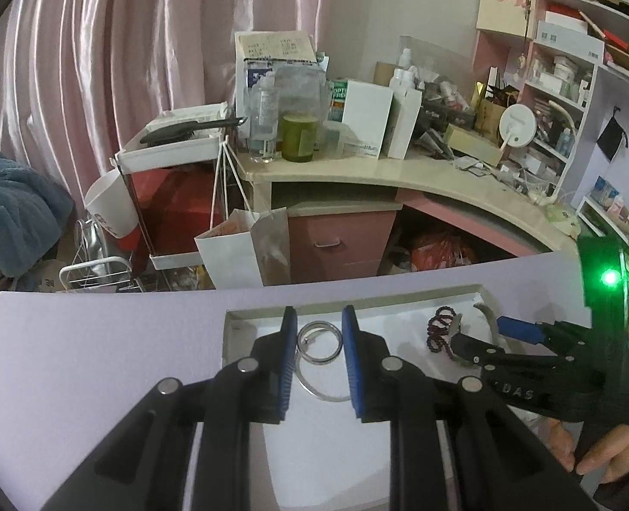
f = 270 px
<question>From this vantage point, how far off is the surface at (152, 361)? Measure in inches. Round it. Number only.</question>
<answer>8</answer>
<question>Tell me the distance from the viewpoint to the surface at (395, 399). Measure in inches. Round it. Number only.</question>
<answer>3</answer>
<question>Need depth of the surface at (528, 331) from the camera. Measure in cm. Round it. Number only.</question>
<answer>18</answer>
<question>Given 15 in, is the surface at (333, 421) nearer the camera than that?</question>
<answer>Yep</answer>
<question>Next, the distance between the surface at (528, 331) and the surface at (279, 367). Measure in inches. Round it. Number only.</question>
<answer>9</answer>
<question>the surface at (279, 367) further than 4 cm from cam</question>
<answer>Yep</answer>
